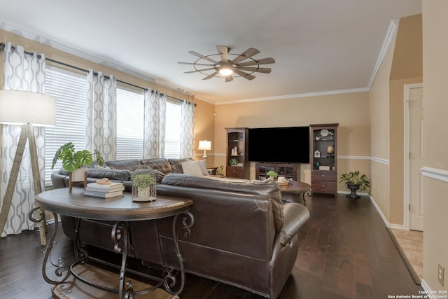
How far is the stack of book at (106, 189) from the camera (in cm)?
190.2
